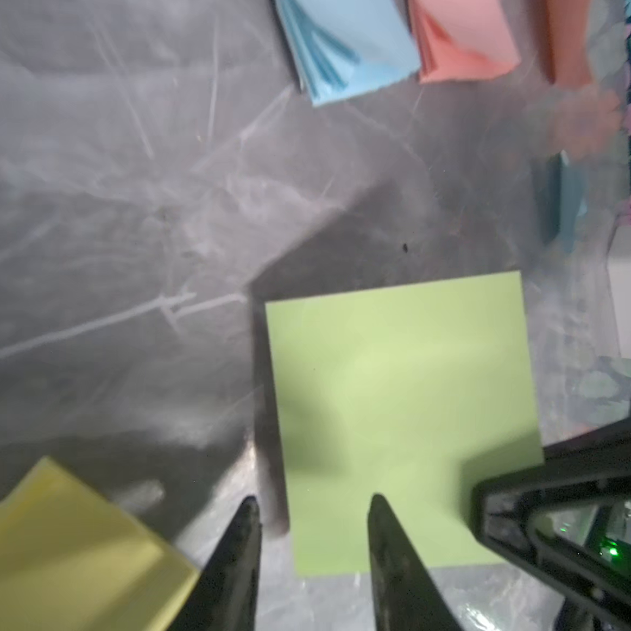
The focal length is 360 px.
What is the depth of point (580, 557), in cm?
9.3
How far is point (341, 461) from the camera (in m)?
0.099
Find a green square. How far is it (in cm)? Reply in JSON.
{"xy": [408, 403], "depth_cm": 9.8}
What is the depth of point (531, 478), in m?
0.091
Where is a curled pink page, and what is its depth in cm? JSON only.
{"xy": [469, 50], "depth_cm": 16.4}
